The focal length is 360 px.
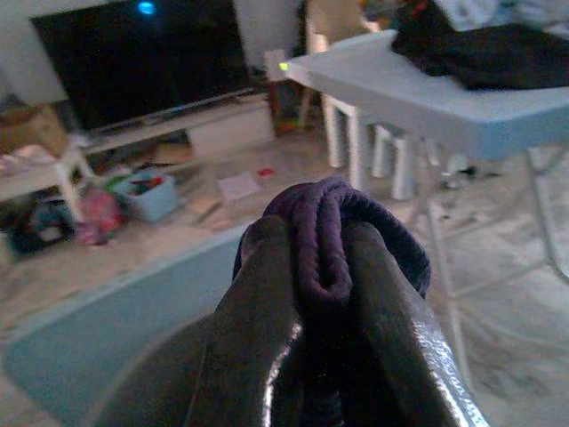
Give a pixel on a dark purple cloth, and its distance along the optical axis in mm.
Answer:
(332, 234), 74 mm

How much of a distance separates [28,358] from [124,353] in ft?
0.297

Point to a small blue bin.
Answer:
[146,196]

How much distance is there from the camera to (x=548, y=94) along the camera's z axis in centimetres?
39.9

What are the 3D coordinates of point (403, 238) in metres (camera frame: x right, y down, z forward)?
(0.031, 0.007, 0.098)

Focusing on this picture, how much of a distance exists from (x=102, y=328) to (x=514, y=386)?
0.910 metres

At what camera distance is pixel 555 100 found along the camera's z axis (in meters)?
0.383

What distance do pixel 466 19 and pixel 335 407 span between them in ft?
2.134

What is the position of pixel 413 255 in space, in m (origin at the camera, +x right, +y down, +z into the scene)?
(0.035, 0.012, 0.099)

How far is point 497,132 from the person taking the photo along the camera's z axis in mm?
359

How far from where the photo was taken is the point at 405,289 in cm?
6.4

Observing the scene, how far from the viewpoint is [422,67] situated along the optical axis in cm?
58.1

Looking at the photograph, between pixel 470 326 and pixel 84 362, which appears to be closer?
pixel 84 362

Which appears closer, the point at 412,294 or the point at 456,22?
the point at 412,294

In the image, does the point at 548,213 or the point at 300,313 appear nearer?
the point at 300,313

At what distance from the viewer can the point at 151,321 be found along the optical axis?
1.342 ft

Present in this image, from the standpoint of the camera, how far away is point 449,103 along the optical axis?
424mm

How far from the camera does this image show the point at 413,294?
6.4cm

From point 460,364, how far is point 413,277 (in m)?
0.906
